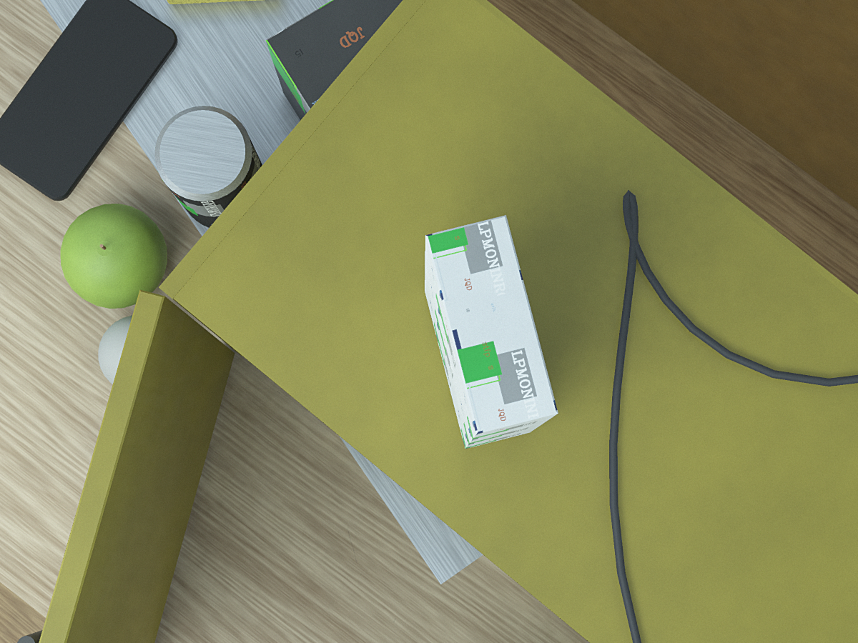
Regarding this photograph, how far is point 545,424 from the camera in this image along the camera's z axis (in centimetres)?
84.0

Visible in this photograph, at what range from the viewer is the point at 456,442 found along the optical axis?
2.753 ft

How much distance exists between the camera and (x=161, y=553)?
1065mm

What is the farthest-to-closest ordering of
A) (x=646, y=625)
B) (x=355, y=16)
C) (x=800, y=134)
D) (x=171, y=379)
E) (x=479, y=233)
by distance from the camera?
(x=800, y=134), (x=355, y=16), (x=171, y=379), (x=646, y=625), (x=479, y=233)

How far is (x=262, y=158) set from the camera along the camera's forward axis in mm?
1187

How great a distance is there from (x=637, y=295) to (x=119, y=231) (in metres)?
0.43

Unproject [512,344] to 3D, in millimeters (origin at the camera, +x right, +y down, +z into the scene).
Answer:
(35, 10, 667)

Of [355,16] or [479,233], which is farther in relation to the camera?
[355,16]

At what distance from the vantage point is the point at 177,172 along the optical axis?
1061 mm

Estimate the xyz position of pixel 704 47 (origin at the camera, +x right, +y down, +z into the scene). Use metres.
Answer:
(0.334, -0.332, 1.902)

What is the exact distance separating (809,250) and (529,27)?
46.6 centimetres

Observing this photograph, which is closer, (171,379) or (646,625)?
(646,625)

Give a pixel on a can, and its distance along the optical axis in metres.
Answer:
(205, 160), 1.062 metres

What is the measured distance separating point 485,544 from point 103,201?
492mm

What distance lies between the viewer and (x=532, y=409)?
26.12 inches

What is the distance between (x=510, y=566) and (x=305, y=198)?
0.23 metres

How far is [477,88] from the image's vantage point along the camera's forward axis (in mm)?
862

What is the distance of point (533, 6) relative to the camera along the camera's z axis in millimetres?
2069
